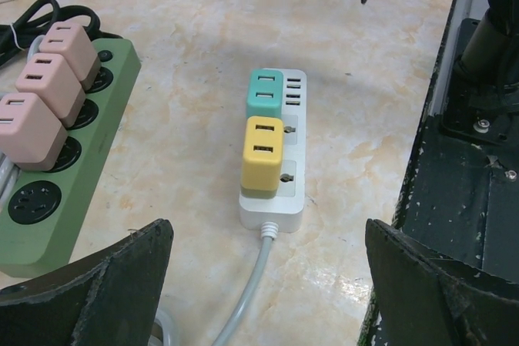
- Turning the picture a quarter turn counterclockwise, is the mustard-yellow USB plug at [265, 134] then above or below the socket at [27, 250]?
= above
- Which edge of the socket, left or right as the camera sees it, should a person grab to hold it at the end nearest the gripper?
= right
